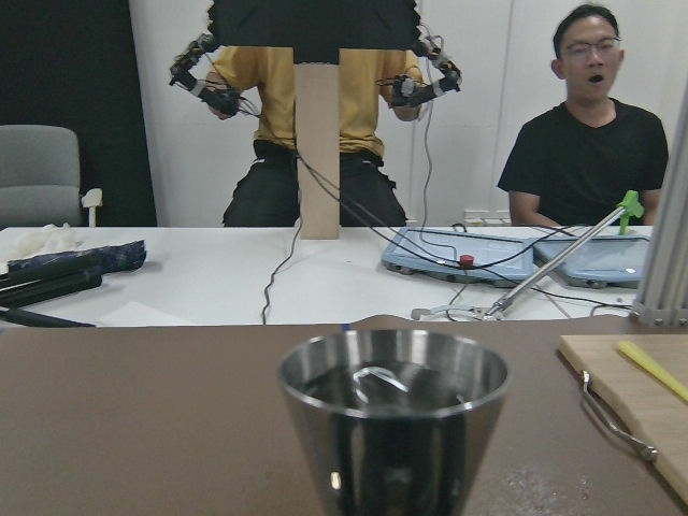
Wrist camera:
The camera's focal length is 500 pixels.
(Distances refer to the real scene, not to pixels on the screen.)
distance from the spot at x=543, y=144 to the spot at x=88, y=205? 1695 mm
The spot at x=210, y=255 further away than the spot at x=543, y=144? No
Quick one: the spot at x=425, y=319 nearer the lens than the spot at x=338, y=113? Yes
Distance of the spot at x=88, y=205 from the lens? 1981 mm
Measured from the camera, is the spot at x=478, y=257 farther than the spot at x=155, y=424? Yes
